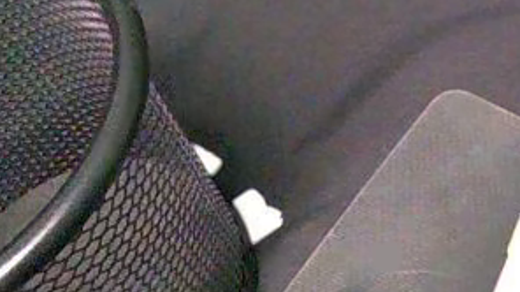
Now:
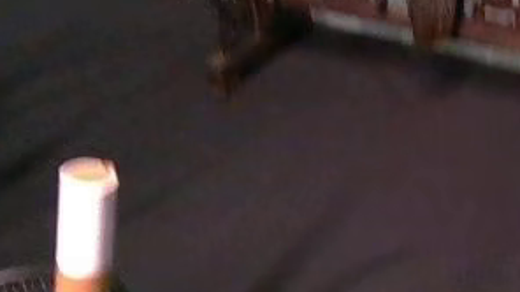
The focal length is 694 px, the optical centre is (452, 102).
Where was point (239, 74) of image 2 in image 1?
out of view
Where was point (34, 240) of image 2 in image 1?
out of view
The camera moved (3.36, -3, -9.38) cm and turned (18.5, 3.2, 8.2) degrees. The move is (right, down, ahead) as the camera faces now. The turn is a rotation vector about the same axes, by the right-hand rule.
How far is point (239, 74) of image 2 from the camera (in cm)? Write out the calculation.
Match in image 1: out of view, so can't triangulate
Depth ≈ 47.3 cm
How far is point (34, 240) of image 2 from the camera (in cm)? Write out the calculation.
Match in image 1: out of view, so can't triangulate
Depth ≈ 36.8 cm
